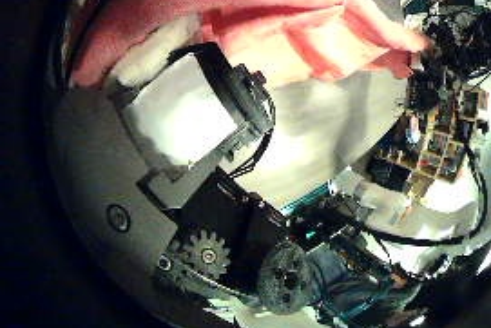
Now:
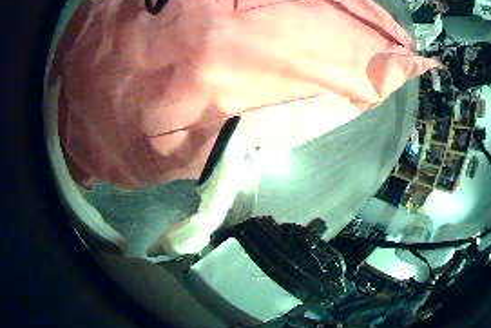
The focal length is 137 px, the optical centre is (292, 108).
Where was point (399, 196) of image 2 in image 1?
[401, 185]
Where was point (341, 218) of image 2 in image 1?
[311, 177]
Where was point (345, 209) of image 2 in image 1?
[312, 169]
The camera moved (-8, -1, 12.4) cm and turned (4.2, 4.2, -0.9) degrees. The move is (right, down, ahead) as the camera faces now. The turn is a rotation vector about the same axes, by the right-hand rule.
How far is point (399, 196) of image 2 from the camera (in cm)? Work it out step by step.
In image 1: (401, 185)
Lens distortion: too large to triangulate
Depth by eye ≈ 166.3 cm
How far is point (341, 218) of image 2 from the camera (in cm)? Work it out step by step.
In image 1: (311, 177)
Lens distortion: too large to triangulate
Depth by eye ≈ 23.1 cm
